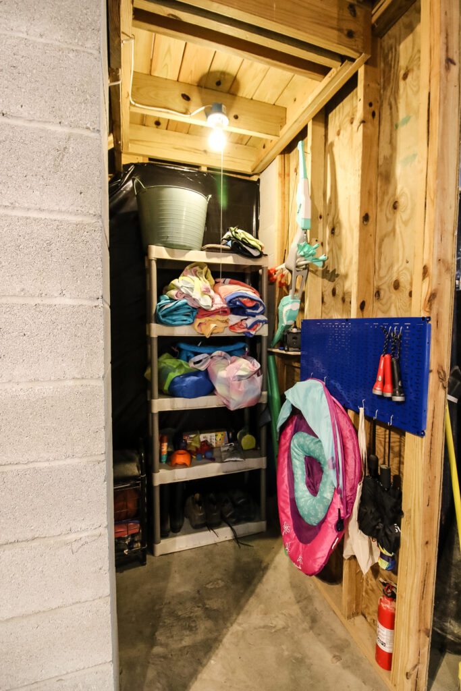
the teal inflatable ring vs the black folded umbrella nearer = the black folded umbrella
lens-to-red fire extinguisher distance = 1.53 m
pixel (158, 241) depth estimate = 2.16 m
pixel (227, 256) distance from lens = 2.29 m
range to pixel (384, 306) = 1.73 m
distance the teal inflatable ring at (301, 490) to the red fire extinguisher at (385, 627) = 0.59 m
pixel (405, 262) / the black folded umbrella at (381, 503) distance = 0.97 m
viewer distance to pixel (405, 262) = 1.62 m
